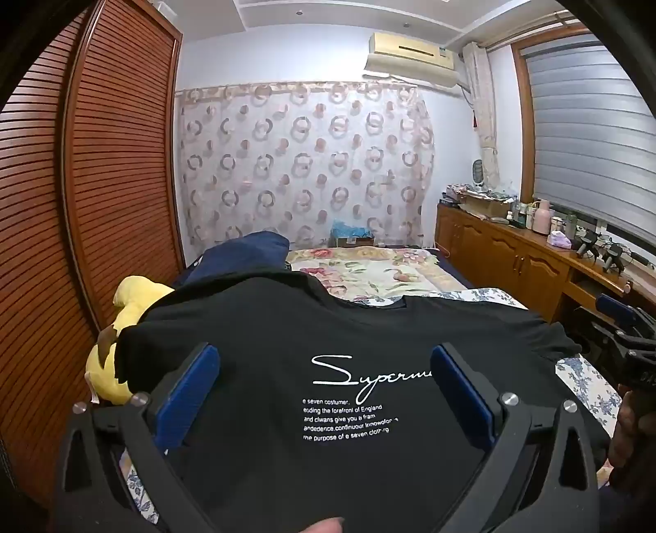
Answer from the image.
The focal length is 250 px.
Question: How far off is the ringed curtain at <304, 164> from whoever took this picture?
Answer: 201.1 centimetres

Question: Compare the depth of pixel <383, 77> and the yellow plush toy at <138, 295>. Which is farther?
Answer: pixel <383, 77>

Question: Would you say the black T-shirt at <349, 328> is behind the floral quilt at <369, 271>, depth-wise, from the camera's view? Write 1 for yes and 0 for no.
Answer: 0

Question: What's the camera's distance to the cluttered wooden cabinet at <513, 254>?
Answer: 129.4 centimetres

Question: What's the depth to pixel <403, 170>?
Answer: 205.9 centimetres

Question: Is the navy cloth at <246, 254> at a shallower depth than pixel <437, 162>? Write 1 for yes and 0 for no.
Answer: 1

